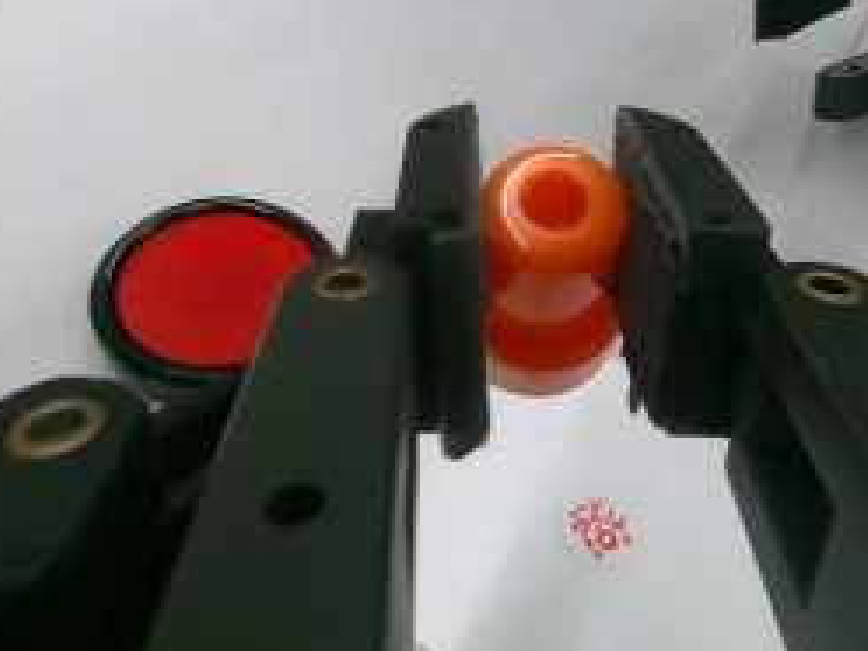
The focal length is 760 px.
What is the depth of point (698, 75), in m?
0.362
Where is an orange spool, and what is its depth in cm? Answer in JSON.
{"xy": [551, 194], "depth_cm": 10.3}
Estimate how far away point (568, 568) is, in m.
0.193
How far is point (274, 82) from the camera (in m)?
0.298
